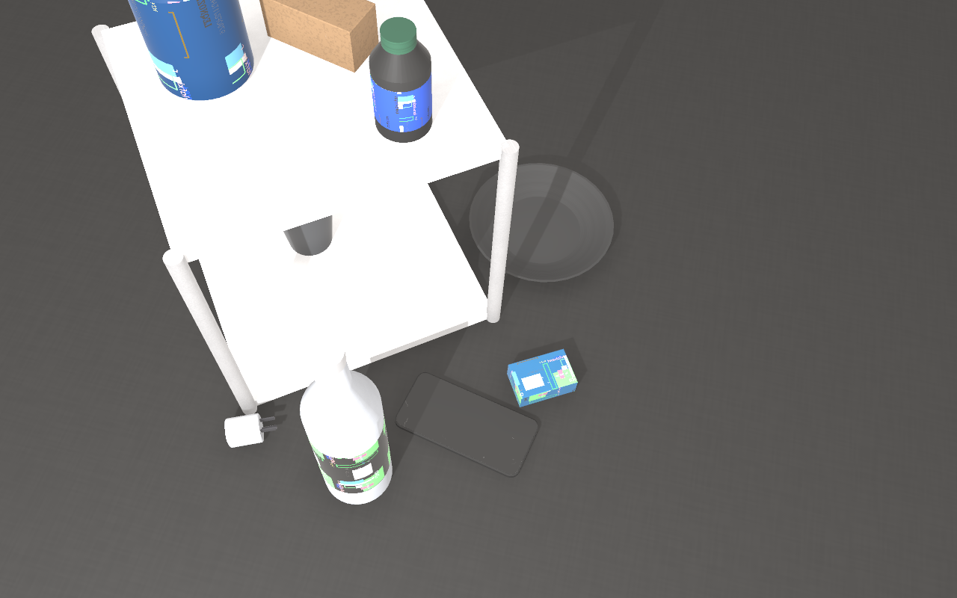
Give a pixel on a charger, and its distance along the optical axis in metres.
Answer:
[247, 430], 0.949 metres

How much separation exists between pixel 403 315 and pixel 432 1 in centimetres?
56.9

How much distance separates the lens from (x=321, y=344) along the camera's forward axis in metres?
0.71

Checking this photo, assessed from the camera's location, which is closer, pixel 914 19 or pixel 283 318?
pixel 283 318

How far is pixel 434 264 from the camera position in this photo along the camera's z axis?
108.8 centimetres

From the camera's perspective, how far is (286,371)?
1.01m

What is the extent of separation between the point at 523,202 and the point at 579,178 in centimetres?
8.1

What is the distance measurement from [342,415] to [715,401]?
0.48 metres

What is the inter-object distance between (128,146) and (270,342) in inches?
15.18

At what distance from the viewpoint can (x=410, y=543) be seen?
92.6cm

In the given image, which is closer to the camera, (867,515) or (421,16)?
(421,16)

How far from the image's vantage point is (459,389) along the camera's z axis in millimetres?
1009

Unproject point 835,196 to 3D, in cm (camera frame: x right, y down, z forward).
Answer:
(49.1, -14.0, 118.1)

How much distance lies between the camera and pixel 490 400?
3.296 feet

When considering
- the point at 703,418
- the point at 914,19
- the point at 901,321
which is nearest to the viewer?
the point at 703,418

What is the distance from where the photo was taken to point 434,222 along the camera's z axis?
112.0 cm

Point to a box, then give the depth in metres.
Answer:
(541,377), 1.000 metres

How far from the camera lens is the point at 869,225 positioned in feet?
3.80

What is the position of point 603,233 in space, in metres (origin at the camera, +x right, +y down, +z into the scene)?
(0.162, -0.085, 1.114)
